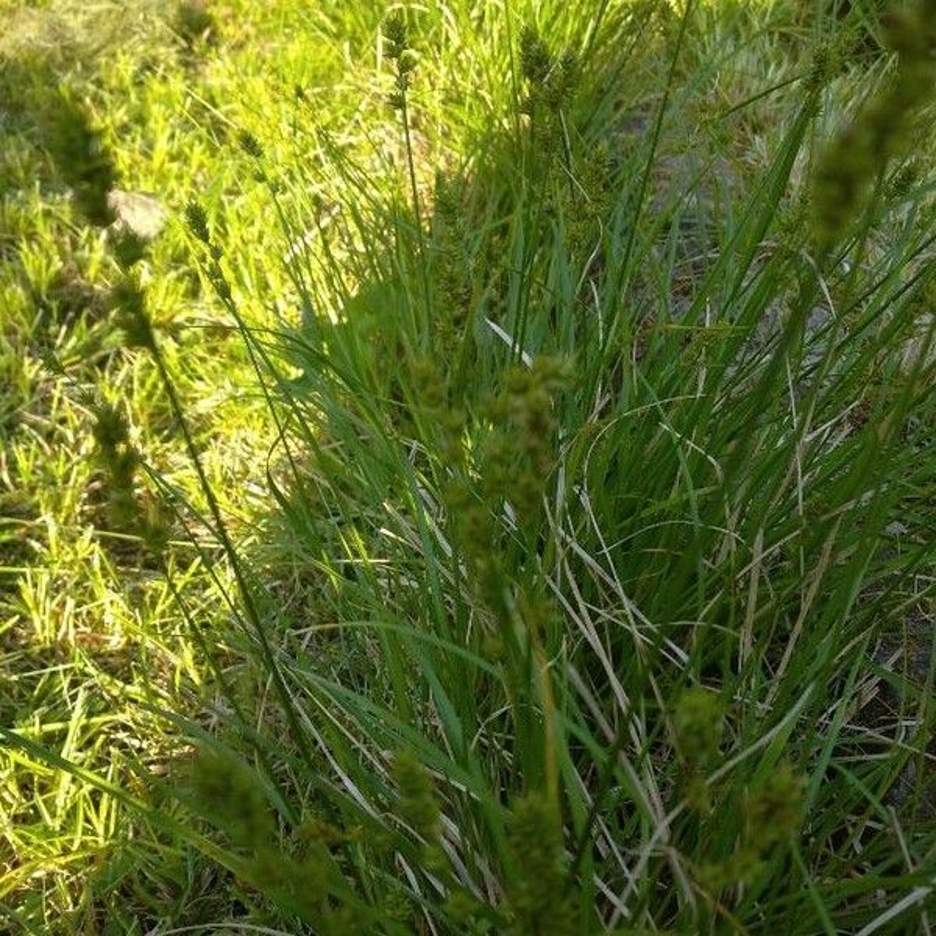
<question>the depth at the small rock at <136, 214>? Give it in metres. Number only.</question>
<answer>1.677</answer>
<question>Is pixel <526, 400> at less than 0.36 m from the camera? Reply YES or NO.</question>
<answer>NO</answer>
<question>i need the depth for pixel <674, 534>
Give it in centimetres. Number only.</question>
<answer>119.2</answer>
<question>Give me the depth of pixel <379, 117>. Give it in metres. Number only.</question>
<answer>1.744</answer>
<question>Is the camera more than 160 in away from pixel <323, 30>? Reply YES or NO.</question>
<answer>NO</answer>
